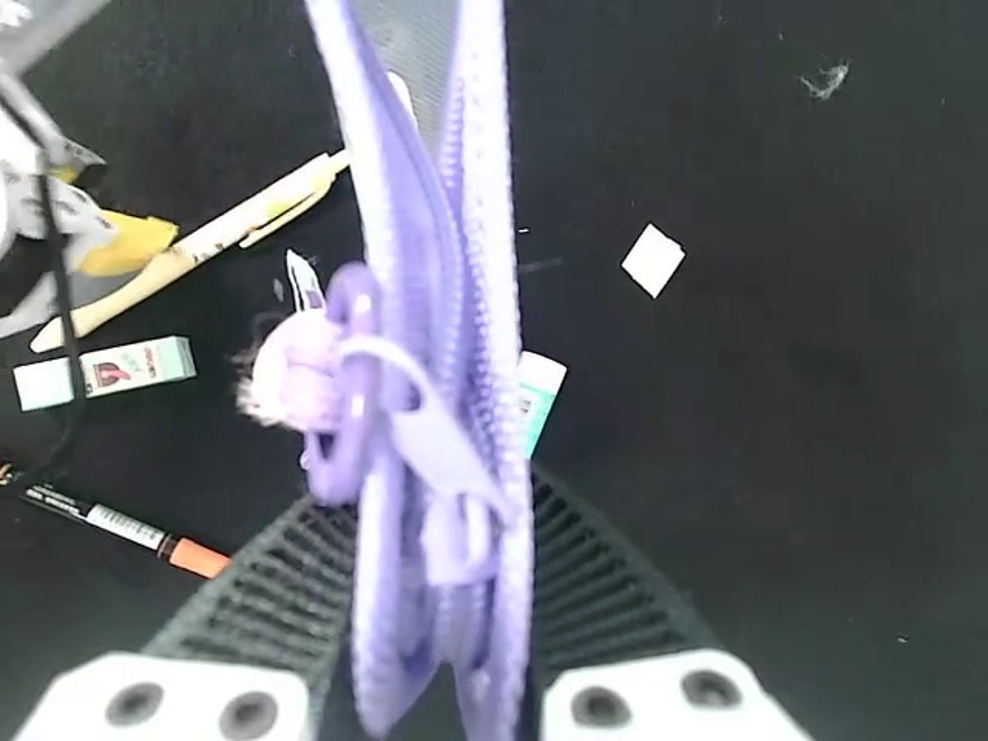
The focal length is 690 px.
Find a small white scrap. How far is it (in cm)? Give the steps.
Pixel: (652, 257)
Endpoints: (636, 282), (668, 238)
Size in pixels = √((668 − 636)² + (282 − 238)²) = 54 px
Physical size ≈ 2.4 cm
Distance from the camera = focal length × physical size / size in pixels = 690 × 2.4 / 54 = 30.7 cm
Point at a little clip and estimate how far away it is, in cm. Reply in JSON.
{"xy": [304, 281], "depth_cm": 29.1}
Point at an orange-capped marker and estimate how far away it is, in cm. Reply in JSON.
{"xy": [116, 527], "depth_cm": 27.6}
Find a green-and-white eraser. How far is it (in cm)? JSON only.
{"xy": [107, 372], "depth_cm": 27.1}
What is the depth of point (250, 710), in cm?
7.5
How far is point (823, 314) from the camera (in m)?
0.321
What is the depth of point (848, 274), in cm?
32.2
